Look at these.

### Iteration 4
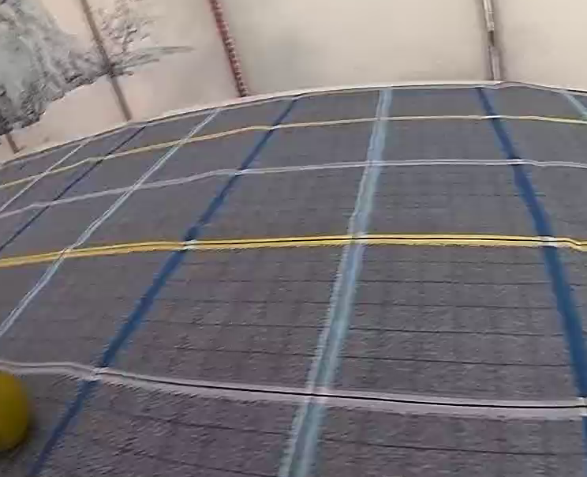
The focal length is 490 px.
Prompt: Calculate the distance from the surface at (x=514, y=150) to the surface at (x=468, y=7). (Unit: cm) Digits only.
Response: 55.9


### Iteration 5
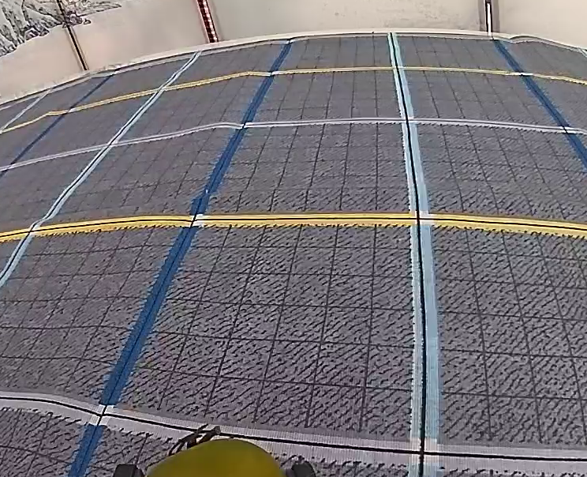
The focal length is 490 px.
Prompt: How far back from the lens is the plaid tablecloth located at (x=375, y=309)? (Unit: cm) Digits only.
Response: 16.8

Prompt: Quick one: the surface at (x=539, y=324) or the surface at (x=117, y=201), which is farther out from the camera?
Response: surface at (x=117, y=201)

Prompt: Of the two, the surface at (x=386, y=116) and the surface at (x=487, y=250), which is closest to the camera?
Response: surface at (x=487, y=250)

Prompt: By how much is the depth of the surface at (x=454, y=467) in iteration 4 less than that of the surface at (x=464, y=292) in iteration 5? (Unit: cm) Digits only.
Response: 3.4

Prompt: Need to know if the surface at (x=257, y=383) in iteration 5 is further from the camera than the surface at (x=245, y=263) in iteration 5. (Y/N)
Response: N

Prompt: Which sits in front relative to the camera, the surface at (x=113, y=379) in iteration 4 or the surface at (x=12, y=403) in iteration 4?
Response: surface at (x=12, y=403) in iteration 4

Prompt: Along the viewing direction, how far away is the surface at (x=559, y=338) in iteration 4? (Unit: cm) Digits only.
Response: 17.4

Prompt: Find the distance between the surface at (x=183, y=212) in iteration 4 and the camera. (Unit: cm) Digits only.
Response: 33.5

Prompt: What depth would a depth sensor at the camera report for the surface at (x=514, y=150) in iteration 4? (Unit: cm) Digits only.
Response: 33.8

